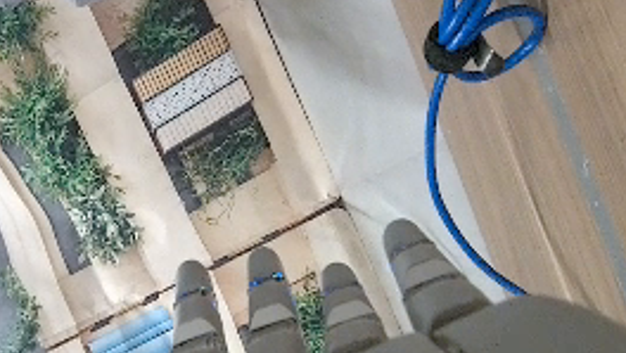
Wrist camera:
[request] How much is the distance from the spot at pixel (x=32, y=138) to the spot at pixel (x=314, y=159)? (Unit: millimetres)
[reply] 371 millimetres
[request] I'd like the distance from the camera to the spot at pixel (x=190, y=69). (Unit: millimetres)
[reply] 658 millimetres
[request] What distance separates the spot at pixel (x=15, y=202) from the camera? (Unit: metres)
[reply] 0.670 metres
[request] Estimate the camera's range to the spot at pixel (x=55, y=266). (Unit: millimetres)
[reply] 675 millimetres
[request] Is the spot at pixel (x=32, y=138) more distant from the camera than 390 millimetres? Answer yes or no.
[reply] Yes
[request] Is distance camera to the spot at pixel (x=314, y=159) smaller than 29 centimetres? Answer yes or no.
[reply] No
